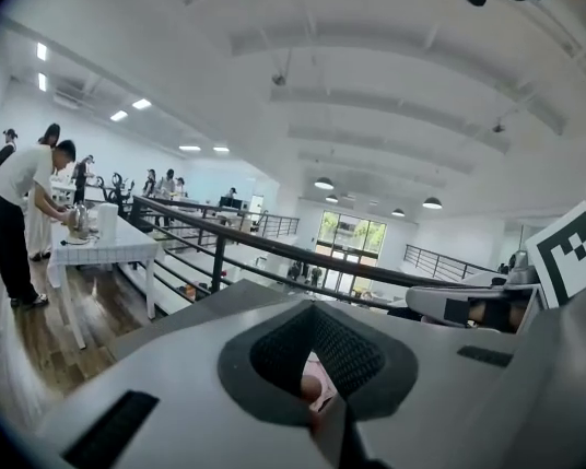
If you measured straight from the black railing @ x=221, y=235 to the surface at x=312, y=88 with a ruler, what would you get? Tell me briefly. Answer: They're about 10.7 feet apart.
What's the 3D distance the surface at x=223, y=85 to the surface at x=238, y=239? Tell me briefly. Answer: Best guess: 8.7 feet.
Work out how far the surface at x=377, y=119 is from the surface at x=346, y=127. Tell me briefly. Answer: Looks like 3.0 feet.
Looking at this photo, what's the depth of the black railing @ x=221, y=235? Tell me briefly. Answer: 3.9 feet or so.
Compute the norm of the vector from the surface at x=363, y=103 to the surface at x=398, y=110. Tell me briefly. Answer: 2.3 feet
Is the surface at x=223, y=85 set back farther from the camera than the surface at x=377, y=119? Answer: Nope
